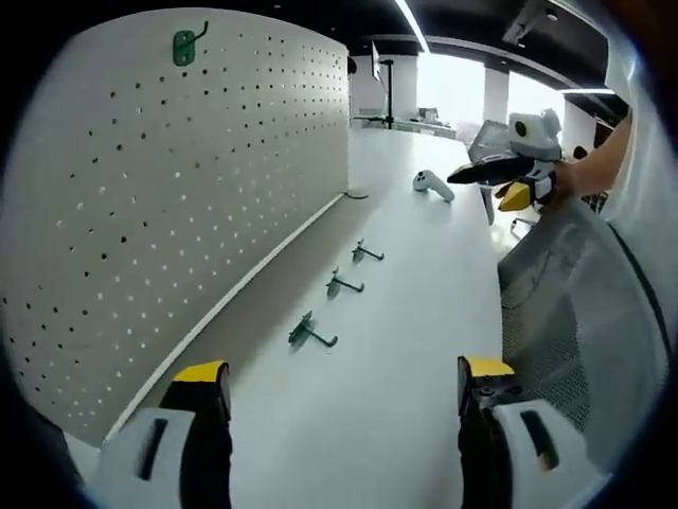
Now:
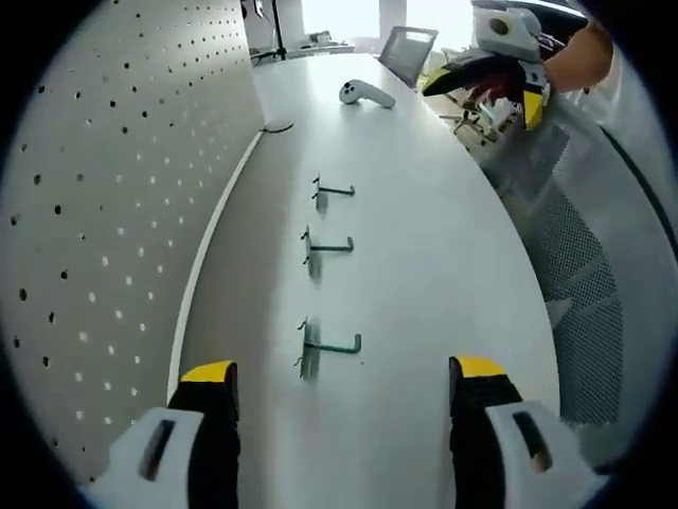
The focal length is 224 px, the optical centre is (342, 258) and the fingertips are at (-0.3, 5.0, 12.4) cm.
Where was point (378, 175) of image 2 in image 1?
[408, 252]
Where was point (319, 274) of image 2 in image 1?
[333, 297]
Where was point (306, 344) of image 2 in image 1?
[302, 326]
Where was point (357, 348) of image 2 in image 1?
[331, 343]
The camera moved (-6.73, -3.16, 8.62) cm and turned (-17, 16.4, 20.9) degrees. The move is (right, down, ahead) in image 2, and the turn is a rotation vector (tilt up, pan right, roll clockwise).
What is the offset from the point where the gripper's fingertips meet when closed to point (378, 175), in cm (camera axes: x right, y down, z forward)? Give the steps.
In image 1: (408, 252)
Lens distortion: small
With the camera's turn undone = (408, 252) rotated by (17, -16.4, -20.9) degrees = (326, 173)
Disparity in x = 326 − 378 = -52 px
Pixels from centre = 326 − 342 = -16 px
Depth = (focal length × move right − pixels from centre × move ahead) / disparity = (224 × (-6.73) − (-16) × 8.62) / (-52) = (-1507.52 − (-137.92)) / (-52) = -1369.6 / (-52) = 26.3 cm
Right of the camera ≈ 4.6 cm
Down from the camera ≈ -10.4 cm
Offset = (right, down, depth) − fingertips = (4.6, -10.4, 26.3) − (-0.3, 5.0, 12.4) = (4.9, -15.4, 13.9) cm
Between the fingers? no
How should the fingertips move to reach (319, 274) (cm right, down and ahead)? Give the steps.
In image 1: (333, 297)
Lens distortion: small
With the camera's turn undone = (333, 297) rotated by (17, -16.4, -20.9) degrees = (271, 244)
Disparity in x = 271 − 319 = -48 px
Pixels from centre = 271 − 342 = -71 px
Depth = (focal length × move right − pixels from centre × move ahead) / disparity = (224 × (-6.73) − (-71) × 8.62) / (-48) = (-1507.52 − (-612.02)) / (-48) = -895.5 / (-48) = 18.7 cm
Right of the camera = (x − centre x) × depth / focal length = (319 − 342) × 18.7 / 224 = -1.9 cm
Down from the camera = (y − centre y) × depth / focal length = (274 − 258) × 18.7 / 224 = 1.3 cm
Offset = (right, down, depth) − fingertips = (-1.9, 1.3, 18.7) − (-0.3, 5.0, 12.4) = (-1.6, -3.7, 6.3) cm
Between the fingers? no
